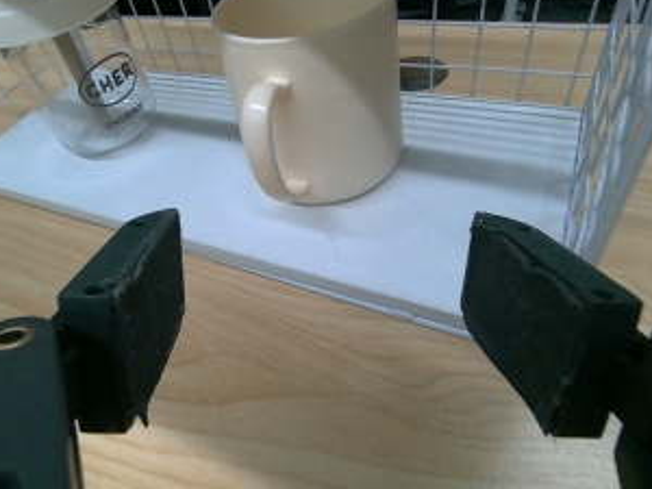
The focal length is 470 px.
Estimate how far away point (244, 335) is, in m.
0.219
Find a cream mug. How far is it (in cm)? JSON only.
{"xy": [298, 118], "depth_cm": 20.3}
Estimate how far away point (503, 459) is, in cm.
16.4
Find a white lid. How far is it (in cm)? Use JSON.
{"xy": [14, 20], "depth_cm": 23.8}
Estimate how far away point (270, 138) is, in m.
0.186
